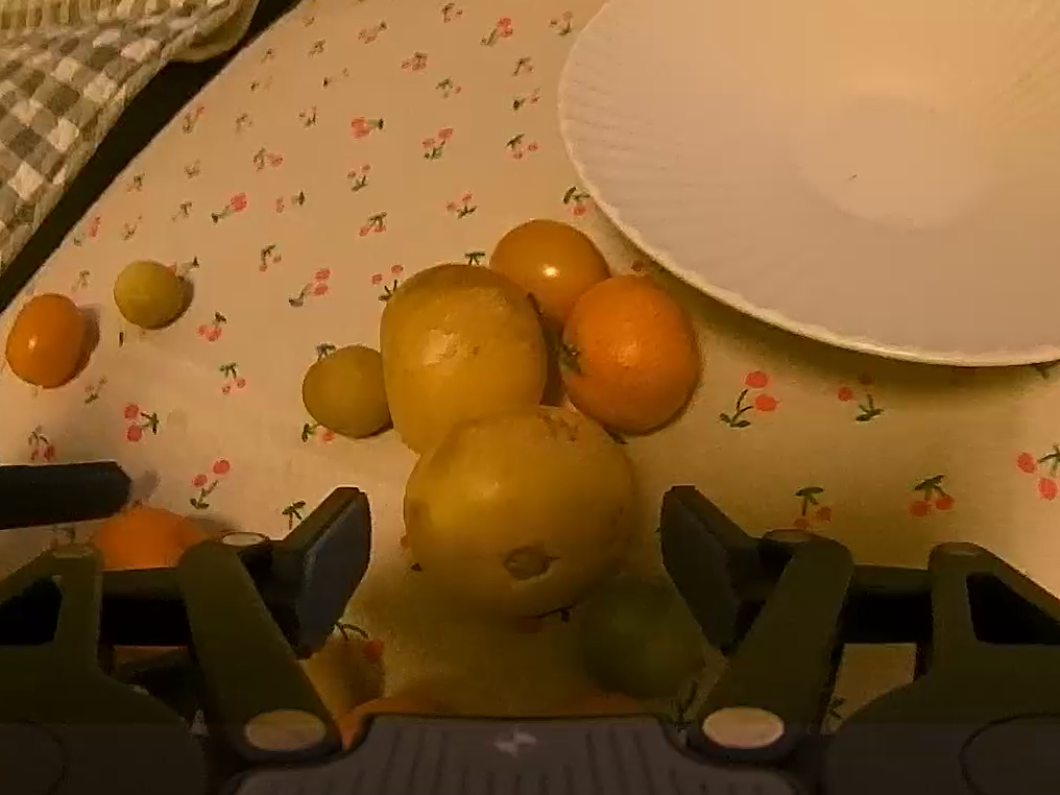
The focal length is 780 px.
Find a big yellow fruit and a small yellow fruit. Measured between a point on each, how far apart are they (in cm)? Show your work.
Big yellow fruit: at (520, 512), depth ≈ 15.2 cm
Small yellow fruit: at (347, 389), depth ≈ 20.9 cm
Offset across the image ≈ 5.0 cm
Depth offset = 20.9 - 15.2 = 5.7 cm
Total distance = sqrt(offset across the image^2 + depth offset^2) = sqrt(5.0^2 + 5.7^2) = 7.6 cm
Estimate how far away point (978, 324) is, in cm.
15.2
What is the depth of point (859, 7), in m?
0.25
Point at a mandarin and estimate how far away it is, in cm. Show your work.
Location: (631, 353)
Opposite edges: (628, 275), (636, 435)
Size in pixels = sqrt((636 - 628)^2 + (435 - 275)^2) = 160 px
Actual size ≈ 3.9 cm
Distance from the camera = focal length * actual size / size in pixels = 780 * 3.9 / 160 = 19.0 cm
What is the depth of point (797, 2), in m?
0.26
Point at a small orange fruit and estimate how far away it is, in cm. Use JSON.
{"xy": [47, 340], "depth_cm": 25.8}
